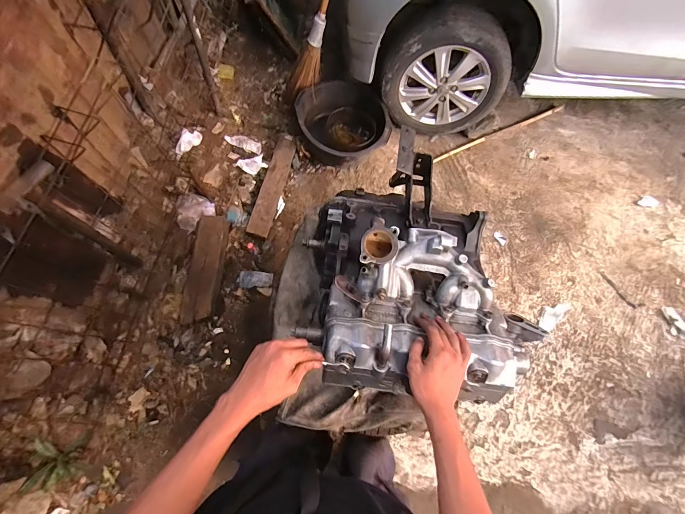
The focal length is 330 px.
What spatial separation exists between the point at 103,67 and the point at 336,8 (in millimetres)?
1104

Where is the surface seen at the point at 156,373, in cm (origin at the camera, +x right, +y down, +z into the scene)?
(-68.5, 43.1, 123.0)

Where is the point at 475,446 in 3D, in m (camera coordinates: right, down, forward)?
(0.487, 0.692, 1.220)

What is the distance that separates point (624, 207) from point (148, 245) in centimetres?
210.9

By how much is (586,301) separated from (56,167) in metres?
1.859

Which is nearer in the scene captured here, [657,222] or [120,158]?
[120,158]

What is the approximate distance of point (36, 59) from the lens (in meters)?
0.747

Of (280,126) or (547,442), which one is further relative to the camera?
(280,126)

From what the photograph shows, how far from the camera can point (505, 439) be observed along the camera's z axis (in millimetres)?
1221

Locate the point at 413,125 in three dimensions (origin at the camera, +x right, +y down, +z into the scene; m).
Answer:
(0.353, -0.651, 1.655)

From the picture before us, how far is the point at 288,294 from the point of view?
2.763 ft

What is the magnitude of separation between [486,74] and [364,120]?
576mm

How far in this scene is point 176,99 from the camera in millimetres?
1431

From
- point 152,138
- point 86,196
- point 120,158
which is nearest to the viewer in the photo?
point 86,196

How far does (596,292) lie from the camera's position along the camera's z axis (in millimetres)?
1432

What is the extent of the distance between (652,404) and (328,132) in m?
1.724

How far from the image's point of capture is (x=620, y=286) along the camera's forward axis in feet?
4.718

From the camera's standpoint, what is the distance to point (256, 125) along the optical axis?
165.0cm

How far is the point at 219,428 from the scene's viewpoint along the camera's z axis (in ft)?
1.357

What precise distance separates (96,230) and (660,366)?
6.842 ft

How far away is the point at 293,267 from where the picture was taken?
33.88 inches

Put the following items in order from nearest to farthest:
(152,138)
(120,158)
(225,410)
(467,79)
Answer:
(225,410)
(120,158)
(152,138)
(467,79)
